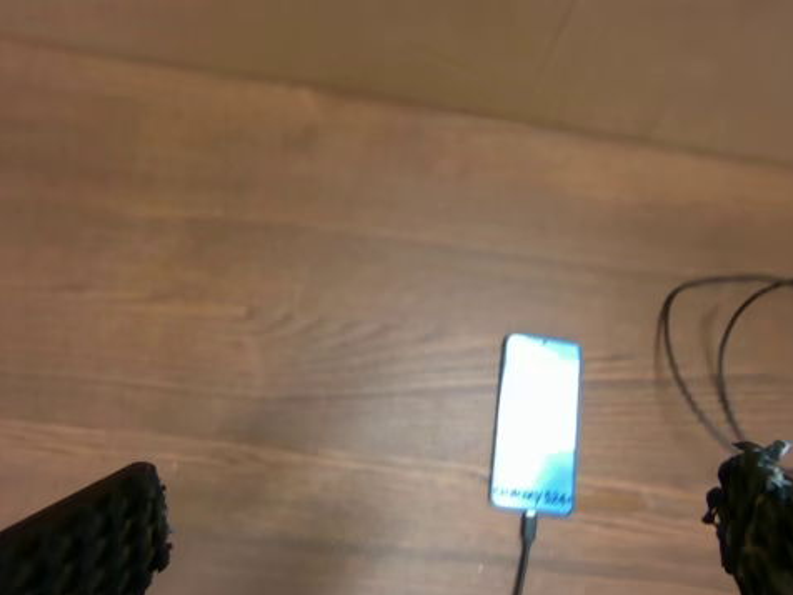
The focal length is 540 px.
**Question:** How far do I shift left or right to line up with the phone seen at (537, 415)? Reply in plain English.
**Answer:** Taken left-right from the claw, the phone seen at (537, 415) is located 10.3 centimetres to the right.

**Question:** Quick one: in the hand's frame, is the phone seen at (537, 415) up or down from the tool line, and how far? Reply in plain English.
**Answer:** In gripper coordinates, the vertical correction needed to align with the phone seen at (537, 415) is 24.4 centimetres down.

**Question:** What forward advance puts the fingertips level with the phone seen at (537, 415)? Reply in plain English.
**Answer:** The axial distance from the jaws to the phone seen at (537, 415) is 33.4 centimetres.

